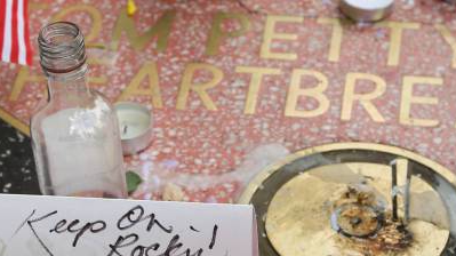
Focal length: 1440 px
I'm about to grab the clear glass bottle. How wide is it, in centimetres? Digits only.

5.5

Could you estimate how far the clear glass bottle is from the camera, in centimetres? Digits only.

93.9

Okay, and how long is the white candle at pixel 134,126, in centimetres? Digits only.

3.7

